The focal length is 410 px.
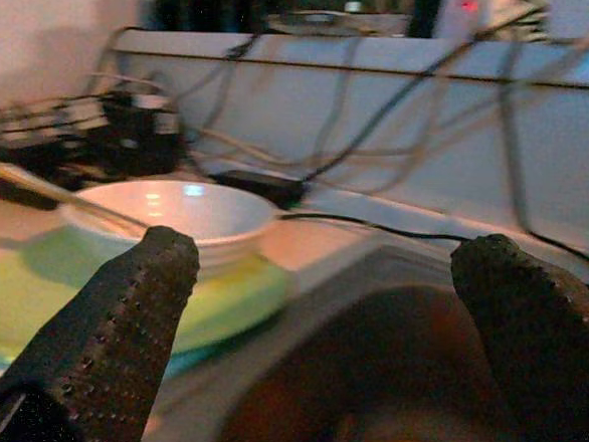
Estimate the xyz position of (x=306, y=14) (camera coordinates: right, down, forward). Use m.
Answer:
(0.013, -0.247, 0.474)

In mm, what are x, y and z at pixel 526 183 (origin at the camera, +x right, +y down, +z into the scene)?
(241, -39, 415)

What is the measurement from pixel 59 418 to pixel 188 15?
77.5 centimetres

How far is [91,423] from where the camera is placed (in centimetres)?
5.8

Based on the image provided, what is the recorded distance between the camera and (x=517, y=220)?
17.02 inches

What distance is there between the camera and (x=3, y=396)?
0.051 meters

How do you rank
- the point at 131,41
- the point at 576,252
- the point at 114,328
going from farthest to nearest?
the point at 131,41, the point at 576,252, the point at 114,328

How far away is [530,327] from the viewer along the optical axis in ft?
0.244

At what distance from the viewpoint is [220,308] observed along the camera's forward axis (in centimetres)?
29.0

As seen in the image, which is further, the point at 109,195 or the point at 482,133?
the point at 482,133

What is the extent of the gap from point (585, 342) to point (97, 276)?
82mm

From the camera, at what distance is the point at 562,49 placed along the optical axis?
0.361 m

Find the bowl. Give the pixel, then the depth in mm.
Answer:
[171, 215], 356 mm

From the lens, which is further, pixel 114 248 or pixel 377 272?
pixel 377 272

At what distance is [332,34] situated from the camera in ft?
1.595

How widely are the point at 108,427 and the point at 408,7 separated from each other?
1.856 ft

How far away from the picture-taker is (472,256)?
0.092m

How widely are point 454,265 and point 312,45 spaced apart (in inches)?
19.16
